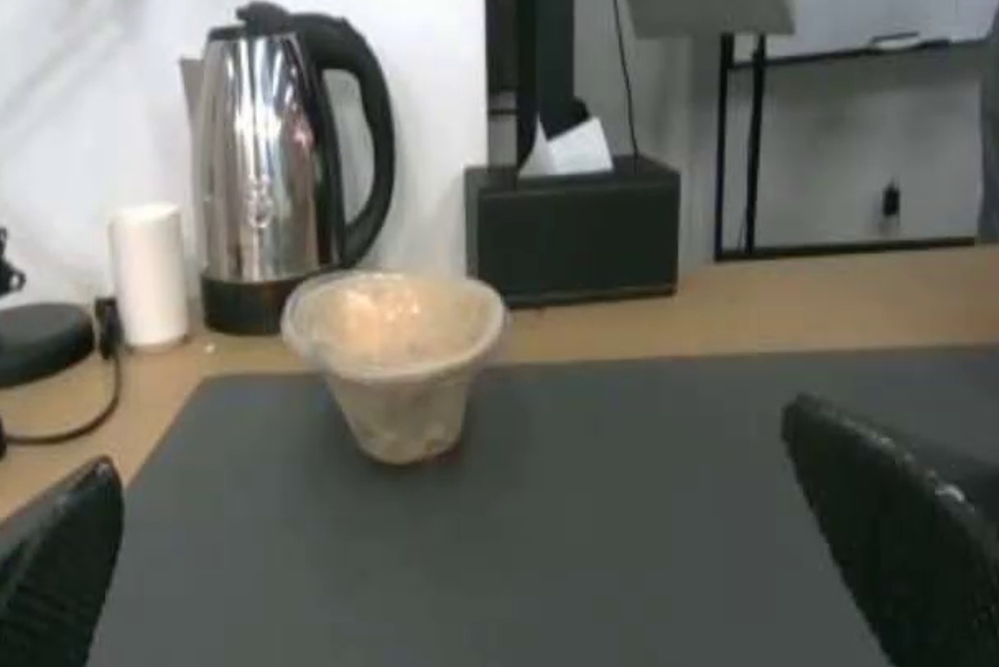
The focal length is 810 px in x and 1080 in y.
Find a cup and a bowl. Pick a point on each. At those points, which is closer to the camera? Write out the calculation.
Cup: at (144, 234), depth: about 72.7 cm
Bowl: at (407, 374), depth: about 44.6 cm
Compare the depths: 44.6 < 72.7
Answer: bowl
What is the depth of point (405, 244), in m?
0.897
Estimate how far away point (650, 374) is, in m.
0.605
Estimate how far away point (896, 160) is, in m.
2.831
